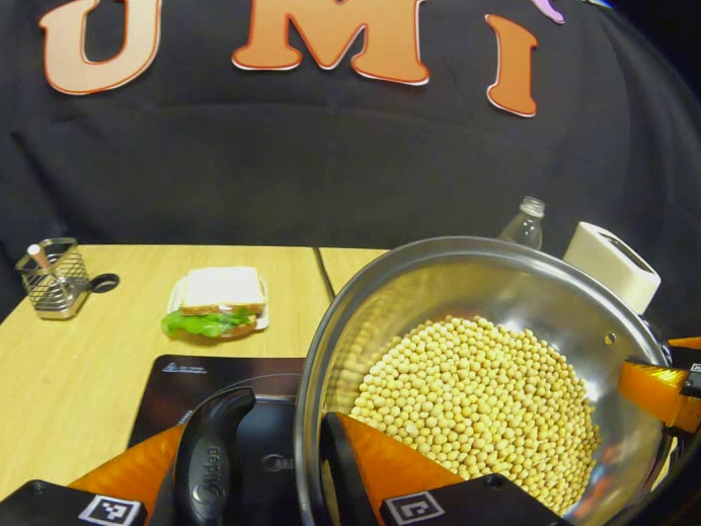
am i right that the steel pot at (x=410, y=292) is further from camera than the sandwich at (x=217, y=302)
No.
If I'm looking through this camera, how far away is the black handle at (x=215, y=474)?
7.5 centimetres.
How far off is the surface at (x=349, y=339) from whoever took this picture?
15.6 centimetres.
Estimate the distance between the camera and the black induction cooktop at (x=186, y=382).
24.1 centimetres.
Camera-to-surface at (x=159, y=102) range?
45.0 centimetres.
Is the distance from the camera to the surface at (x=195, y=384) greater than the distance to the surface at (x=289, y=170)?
No.
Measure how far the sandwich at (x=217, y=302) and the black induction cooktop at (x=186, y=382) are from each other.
13.5 centimetres.
